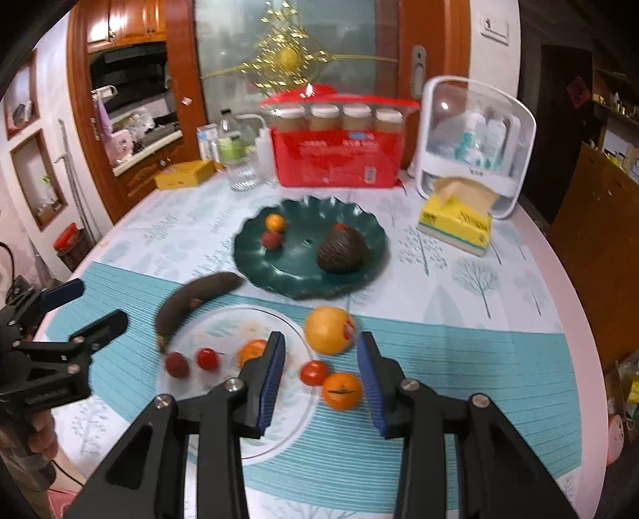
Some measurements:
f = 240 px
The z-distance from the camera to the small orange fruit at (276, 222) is 40.1 centimeters.
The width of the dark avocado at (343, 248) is 6.6 centimeters.
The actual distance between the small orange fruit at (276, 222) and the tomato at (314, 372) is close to 26.2 centimeters.
